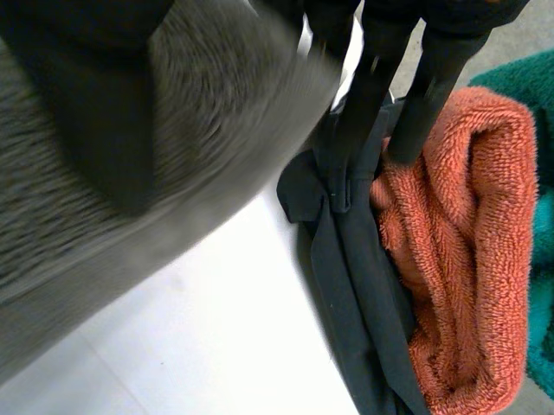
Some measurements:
[INFO] camera-to-spot at pixel column 512, row 391 distance: 7 inches.
[INFO] spatial distance the spot at pixel column 402, row 208 to the spot at pixel column 182, row 356: 5 inches.
[INFO] the spot at pixel column 182, row 356 camera depth: 5 inches.
[INFO] sensor-to-spot at pixel column 494, row 135 distance: 6 inches.
[INFO] direct distance the spot at pixel column 187, row 315–the spot at pixel column 512, row 391: 7 inches.
